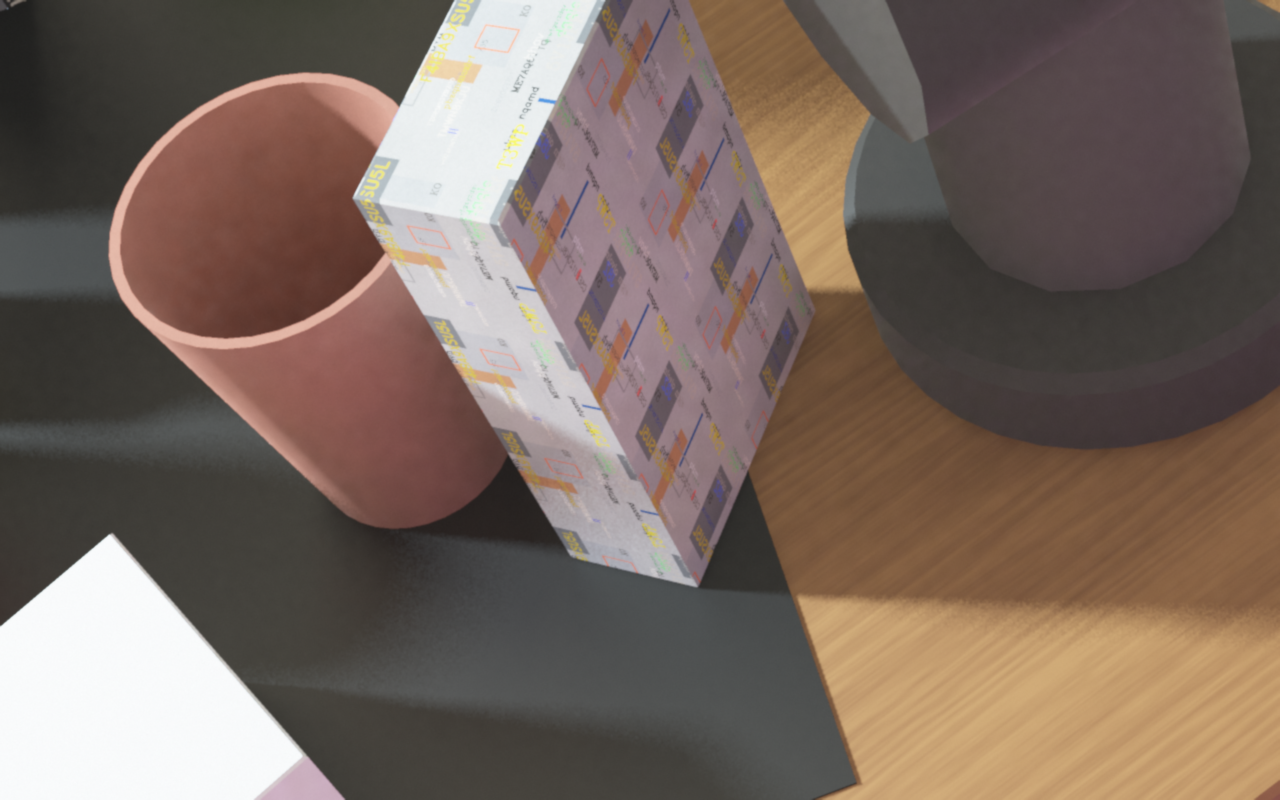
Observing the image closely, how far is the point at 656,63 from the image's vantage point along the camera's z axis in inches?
26.87

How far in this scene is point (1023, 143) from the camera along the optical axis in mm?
690

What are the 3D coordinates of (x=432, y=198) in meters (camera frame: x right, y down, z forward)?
(-0.046, -0.045, 0.637)

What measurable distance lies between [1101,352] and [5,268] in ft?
1.185

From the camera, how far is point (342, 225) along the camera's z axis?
31.05 inches

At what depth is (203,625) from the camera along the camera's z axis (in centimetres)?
80.3

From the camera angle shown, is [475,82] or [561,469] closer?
[475,82]

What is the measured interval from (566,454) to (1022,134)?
5.49 inches

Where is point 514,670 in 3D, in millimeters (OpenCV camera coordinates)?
(-34, 73, 766)

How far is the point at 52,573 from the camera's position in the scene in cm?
82.8

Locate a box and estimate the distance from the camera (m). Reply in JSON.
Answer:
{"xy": [596, 264], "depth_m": 0.674}

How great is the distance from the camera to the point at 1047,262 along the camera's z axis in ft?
2.398

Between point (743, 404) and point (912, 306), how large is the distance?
0.053 metres

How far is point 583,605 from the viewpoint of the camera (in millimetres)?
771

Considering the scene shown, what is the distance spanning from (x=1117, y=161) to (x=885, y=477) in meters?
0.118

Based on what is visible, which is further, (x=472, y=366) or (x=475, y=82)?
(x=472, y=366)

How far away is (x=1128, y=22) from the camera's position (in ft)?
2.154
